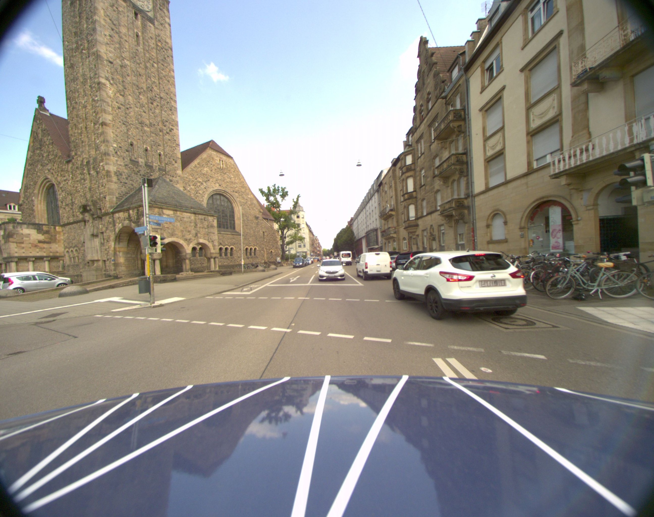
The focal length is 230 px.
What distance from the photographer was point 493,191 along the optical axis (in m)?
16.0

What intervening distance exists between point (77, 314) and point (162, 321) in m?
5.62

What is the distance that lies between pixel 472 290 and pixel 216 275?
2421 cm

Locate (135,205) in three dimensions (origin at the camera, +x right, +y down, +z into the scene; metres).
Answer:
(-16.27, -4.65, 19.43)

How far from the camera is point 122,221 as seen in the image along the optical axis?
20.5 metres

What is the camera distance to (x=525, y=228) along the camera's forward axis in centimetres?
1352

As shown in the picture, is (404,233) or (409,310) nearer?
(409,310)

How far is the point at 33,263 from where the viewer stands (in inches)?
931

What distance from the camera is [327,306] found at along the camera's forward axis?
26.1ft

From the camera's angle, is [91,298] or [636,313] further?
[91,298]

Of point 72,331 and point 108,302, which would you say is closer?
point 72,331

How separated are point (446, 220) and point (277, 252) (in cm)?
3445

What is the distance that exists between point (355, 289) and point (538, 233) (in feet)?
38.4

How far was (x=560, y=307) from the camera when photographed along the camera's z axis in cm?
616

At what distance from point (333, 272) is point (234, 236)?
88.3 feet

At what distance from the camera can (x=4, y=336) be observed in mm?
6867

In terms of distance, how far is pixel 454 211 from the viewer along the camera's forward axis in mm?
19085

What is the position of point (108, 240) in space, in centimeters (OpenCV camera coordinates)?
(-2070, -193, 2166)

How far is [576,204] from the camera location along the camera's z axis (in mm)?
10702

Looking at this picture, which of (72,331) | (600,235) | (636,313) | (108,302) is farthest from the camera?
(108,302)

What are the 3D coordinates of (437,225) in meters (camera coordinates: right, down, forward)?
(11.53, -3.77, 24.19)

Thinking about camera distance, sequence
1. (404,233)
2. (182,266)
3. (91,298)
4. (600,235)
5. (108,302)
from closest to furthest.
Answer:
(600,235) → (108,302) → (91,298) → (182,266) → (404,233)

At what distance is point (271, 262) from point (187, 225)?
2307cm
